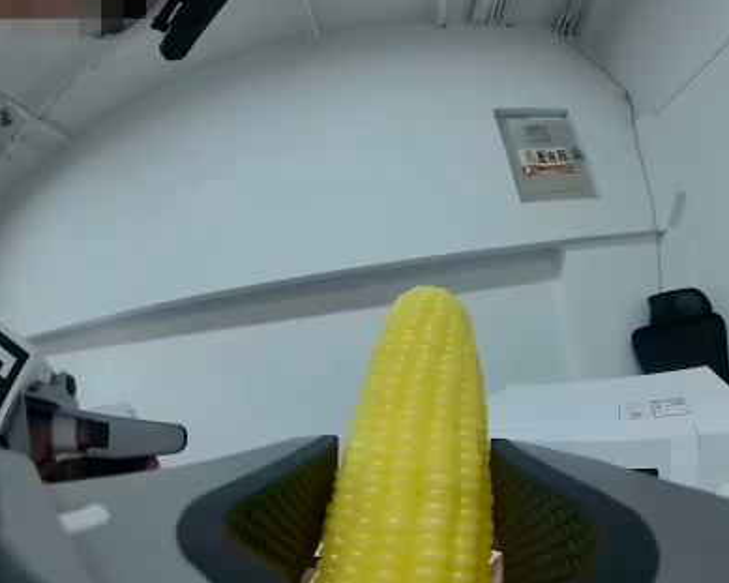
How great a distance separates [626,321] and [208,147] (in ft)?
7.684

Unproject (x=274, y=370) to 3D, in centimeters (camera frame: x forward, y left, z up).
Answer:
(131.9, 43.4, -36.9)

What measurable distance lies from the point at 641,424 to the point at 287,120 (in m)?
1.718

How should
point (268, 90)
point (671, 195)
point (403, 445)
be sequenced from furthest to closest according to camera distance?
point (268, 90), point (671, 195), point (403, 445)

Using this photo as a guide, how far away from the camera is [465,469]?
64 mm

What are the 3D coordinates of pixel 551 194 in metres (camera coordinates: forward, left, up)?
(1.122, -0.871, 0.479)

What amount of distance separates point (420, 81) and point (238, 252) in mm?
1263

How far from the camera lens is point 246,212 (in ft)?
4.289

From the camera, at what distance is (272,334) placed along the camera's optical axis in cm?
134.7

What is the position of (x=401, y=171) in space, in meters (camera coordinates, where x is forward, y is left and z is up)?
(1.222, -0.158, 0.544)

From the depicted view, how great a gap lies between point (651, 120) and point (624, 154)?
27.7 cm

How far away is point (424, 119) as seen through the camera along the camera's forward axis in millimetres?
1256

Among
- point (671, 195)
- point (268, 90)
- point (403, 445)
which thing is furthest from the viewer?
point (268, 90)

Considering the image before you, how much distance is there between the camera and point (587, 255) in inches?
42.18

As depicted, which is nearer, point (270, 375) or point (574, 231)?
point (574, 231)

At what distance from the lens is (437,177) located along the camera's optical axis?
1192 millimetres

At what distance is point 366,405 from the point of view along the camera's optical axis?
0.277 ft

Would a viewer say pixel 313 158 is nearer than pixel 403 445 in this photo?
No

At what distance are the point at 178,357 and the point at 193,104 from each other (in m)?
1.512

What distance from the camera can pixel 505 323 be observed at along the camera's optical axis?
1.183 metres

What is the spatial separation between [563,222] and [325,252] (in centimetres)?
107.7

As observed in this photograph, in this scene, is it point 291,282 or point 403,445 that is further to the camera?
point 291,282

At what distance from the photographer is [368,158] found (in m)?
1.258
